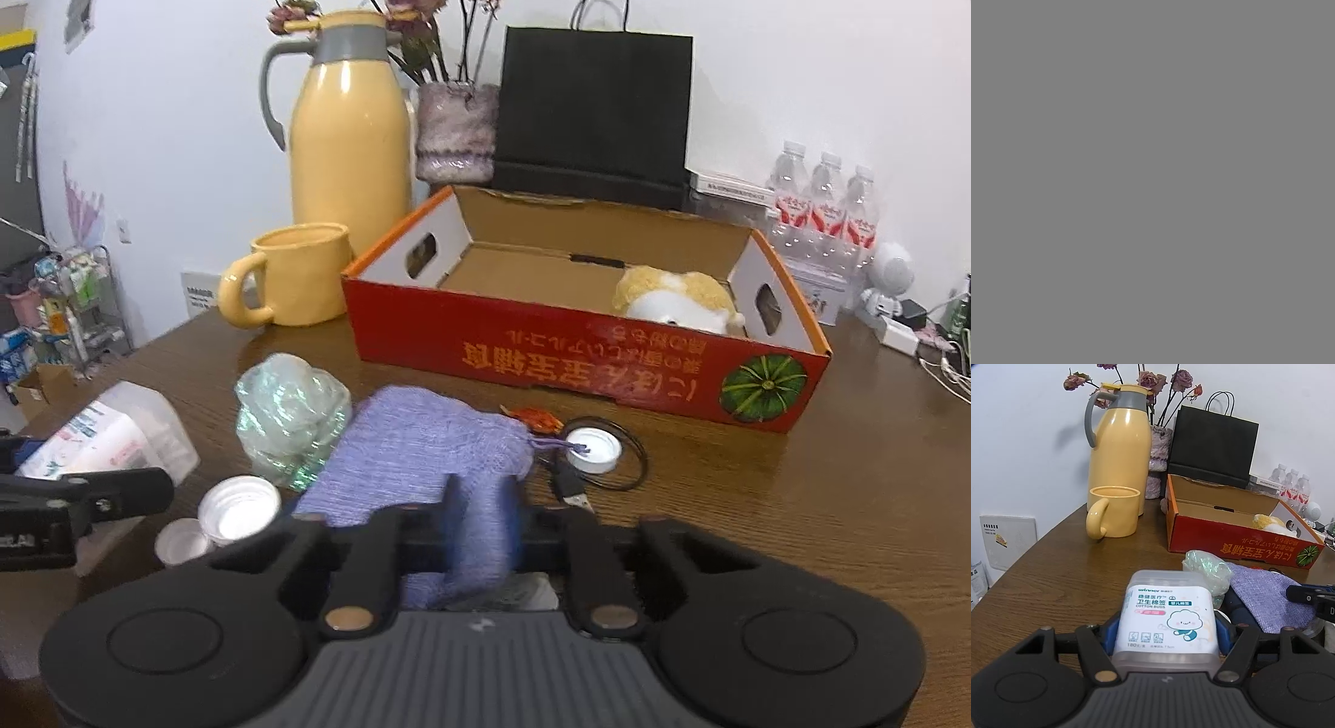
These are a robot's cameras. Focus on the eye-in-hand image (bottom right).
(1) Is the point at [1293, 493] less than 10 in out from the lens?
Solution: No
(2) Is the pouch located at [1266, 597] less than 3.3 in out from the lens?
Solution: No
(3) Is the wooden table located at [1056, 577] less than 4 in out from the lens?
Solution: No
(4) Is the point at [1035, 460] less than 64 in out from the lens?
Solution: Yes
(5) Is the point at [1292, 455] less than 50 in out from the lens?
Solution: Yes
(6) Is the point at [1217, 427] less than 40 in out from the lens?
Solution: Yes
